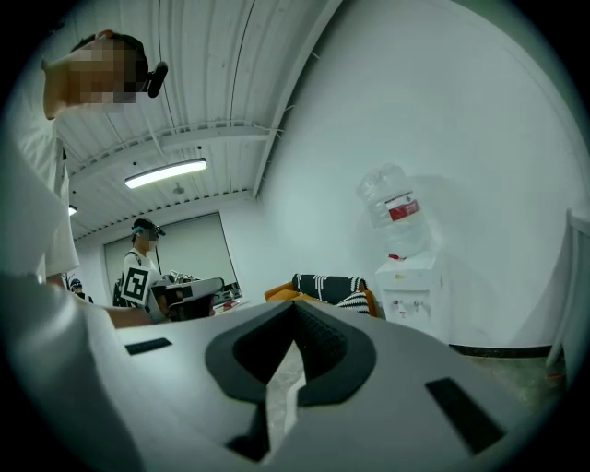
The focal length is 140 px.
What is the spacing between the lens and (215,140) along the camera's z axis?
1490mm

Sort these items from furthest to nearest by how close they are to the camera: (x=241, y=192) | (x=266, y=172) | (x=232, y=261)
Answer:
1. (x=241, y=192)
2. (x=232, y=261)
3. (x=266, y=172)

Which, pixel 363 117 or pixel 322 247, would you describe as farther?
pixel 322 247

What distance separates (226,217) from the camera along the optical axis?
127.79 inches

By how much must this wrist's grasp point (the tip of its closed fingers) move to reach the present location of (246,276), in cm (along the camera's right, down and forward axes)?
(-111.9, 99.2, 293.7)

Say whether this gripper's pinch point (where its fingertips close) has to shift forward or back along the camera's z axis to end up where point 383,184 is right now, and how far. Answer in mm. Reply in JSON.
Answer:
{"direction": "forward", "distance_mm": 478}

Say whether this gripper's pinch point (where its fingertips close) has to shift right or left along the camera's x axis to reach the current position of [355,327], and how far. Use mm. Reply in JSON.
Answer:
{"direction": "right", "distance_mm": 39}

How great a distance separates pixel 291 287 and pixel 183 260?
259.7 cm

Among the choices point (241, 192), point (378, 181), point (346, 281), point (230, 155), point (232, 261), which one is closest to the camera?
point (378, 181)

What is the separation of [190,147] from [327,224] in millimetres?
2229

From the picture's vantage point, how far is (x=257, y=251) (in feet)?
10.687

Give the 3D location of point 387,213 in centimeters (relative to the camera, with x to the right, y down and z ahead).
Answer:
(43.7, -8.4, 58.0)

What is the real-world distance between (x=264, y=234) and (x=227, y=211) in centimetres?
111.7

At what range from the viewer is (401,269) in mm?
537

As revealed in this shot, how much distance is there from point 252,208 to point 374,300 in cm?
328.4

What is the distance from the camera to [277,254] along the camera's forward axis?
10.733 feet

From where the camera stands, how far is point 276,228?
9.608 feet

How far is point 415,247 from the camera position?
53.4 cm

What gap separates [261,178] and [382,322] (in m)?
3.155

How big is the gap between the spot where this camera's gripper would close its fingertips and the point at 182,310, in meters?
0.232

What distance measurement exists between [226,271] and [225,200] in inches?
70.24

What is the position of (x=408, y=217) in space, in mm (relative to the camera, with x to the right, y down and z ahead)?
(518, -65, 525)

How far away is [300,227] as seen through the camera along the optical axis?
198.5 cm

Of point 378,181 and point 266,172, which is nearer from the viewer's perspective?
point 378,181

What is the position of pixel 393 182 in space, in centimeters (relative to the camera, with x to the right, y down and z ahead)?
(46.9, -23.5, 56.0)

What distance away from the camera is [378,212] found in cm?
62.9

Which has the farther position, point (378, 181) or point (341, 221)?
point (341, 221)
